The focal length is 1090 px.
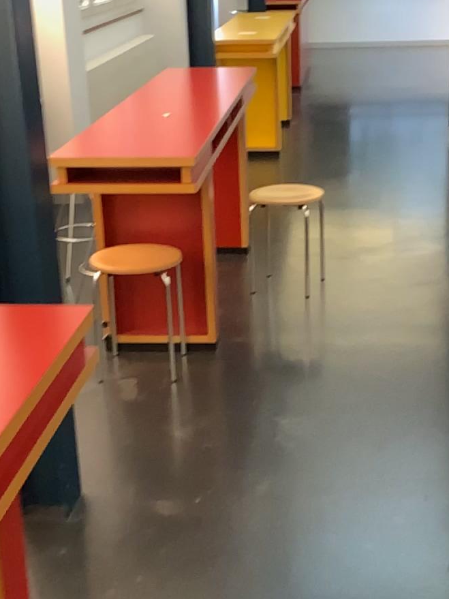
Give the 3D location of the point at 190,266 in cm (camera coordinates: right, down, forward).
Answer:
(-13, -13, 434)

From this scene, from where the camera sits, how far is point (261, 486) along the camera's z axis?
10.9 ft

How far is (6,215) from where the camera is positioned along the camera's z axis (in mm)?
2927

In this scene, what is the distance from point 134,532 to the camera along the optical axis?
3089 millimetres

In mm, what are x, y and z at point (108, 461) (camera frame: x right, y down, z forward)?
(-371, 519, 3506)

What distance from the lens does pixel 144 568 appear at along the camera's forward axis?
291cm

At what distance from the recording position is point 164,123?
4.13 metres

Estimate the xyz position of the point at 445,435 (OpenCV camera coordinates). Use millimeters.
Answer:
(735, 452, 3564)

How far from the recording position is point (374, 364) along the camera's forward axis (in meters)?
4.16

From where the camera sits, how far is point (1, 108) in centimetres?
284

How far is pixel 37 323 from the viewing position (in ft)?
6.92

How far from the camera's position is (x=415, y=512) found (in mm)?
3104
